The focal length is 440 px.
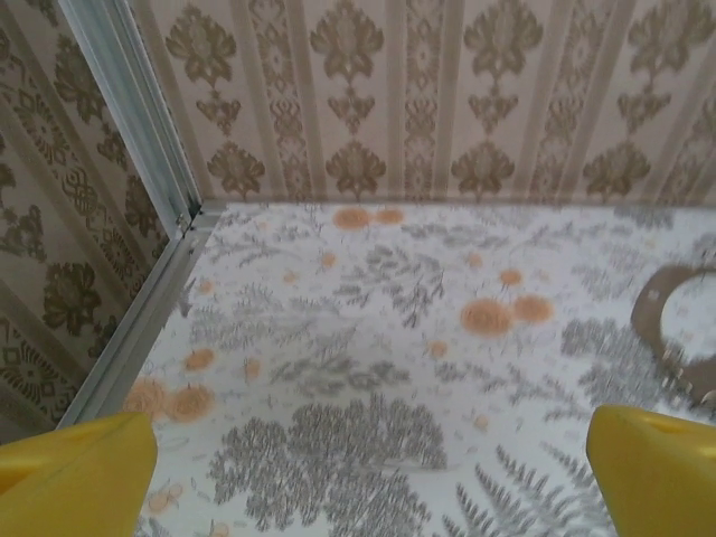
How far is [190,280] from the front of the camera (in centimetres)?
41.7

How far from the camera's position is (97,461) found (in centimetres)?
7.7

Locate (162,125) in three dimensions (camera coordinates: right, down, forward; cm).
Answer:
(-21.4, -15.4, 46.5)

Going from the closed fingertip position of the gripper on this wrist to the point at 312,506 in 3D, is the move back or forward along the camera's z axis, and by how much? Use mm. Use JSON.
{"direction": "forward", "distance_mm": 173}

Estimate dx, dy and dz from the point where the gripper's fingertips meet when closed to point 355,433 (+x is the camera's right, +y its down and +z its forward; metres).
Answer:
(-0.006, 0.078, 0.205)

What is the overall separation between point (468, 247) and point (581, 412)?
0.182m

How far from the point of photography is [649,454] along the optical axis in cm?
7.5

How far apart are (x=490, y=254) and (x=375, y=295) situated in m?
0.122

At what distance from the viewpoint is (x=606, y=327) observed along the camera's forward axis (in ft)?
1.149

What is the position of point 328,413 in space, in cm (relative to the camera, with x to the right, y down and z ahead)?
(-2.4, 10.3, 31.1)

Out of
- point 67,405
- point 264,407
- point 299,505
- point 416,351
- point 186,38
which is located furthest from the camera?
point 186,38

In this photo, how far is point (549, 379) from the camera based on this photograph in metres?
0.319

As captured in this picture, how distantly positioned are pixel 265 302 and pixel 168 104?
0.249 m

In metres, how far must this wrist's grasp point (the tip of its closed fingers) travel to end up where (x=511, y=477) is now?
0.223

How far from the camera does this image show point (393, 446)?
291mm

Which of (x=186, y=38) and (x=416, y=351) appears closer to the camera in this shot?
(x=416, y=351)

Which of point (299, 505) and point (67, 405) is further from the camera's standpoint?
point (67, 405)

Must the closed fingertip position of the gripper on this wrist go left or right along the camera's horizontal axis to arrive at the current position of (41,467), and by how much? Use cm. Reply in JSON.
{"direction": "left", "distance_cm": 5.3}

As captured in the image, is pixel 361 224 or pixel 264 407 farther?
pixel 361 224

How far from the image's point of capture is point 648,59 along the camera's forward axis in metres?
0.391

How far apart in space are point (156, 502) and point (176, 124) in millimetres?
377

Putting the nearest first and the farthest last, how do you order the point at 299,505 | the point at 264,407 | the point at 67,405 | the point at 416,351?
the point at 299,505 → the point at 264,407 → the point at 416,351 → the point at 67,405

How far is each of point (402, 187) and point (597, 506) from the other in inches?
14.10

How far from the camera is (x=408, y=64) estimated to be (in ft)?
1.358

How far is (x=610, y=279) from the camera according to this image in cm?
38.7

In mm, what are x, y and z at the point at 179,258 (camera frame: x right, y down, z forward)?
(-191, -11, 456)

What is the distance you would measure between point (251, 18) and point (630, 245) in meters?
0.417
